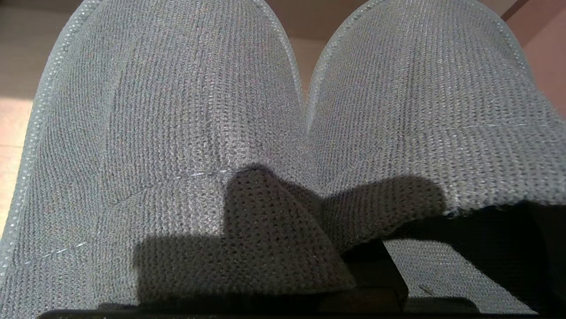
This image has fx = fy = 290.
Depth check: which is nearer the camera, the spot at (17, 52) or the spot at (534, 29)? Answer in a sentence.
Depth-wise, of the spot at (17, 52) and the spot at (534, 29), the nearer is the spot at (534, 29).
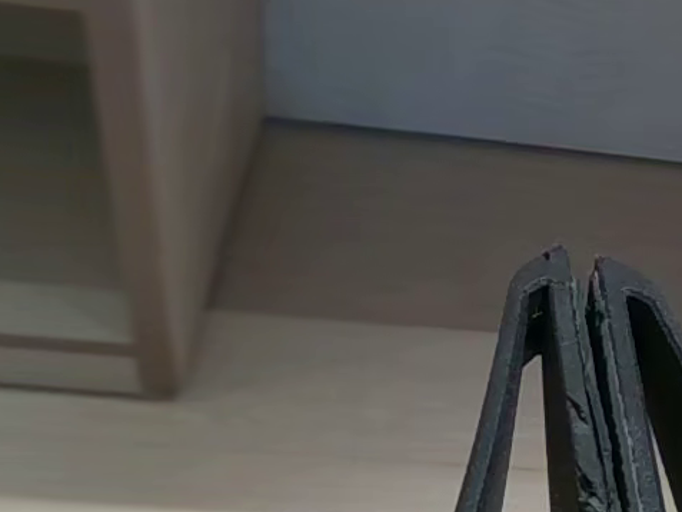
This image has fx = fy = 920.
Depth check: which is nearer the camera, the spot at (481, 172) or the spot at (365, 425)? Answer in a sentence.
Depth-wise, of the spot at (481, 172) and the spot at (365, 425), the nearer is the spot at (365, 425).
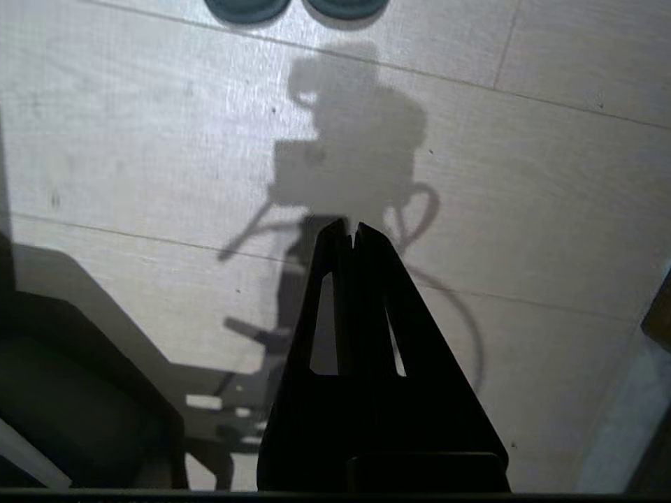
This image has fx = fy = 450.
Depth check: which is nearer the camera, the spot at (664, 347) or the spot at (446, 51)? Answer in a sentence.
Depth-wise, of the spot at (664, 347) and the spot at (446, 51), the nearer is the spot at (446, 51).
